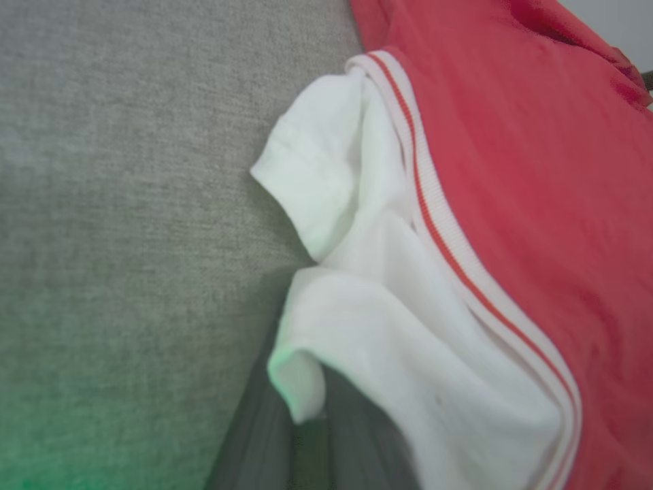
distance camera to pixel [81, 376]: 6.2 centimetres
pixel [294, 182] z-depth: 8.8 centimetres
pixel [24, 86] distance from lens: 7.3 centimetres
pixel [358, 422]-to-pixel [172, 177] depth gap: 2.1 centimetres
